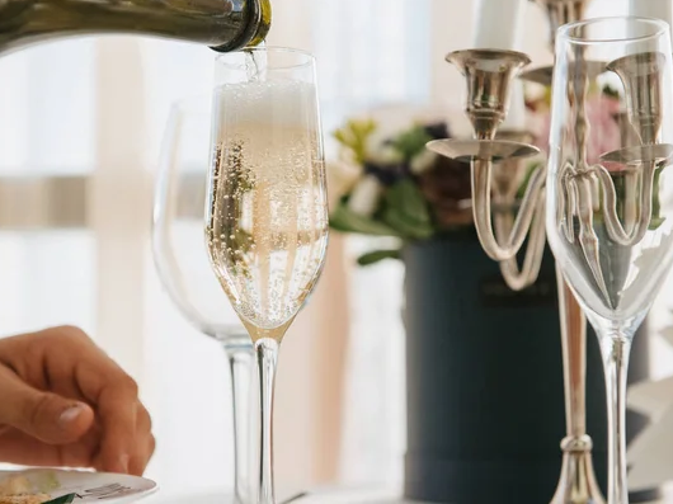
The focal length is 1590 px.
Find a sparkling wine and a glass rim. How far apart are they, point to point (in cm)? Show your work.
Sparkling wine: pixel (268, 202), depth ≈ 71.6 cm
Glass rim: pixel (616, 18), depth ≈ 71.5 cm
Difference in the image plane ≈ 17.7 cm
Depth difference = 71.6 - 71.5 = 0.1 cm
Total distance = sqrt(difference in the image plane^2 + depth difference^2) = sqrt(17.7^2 + 0.1^2) = 17.7 cm
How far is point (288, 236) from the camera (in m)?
0.717
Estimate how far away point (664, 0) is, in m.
0.787
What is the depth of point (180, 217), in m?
0.861
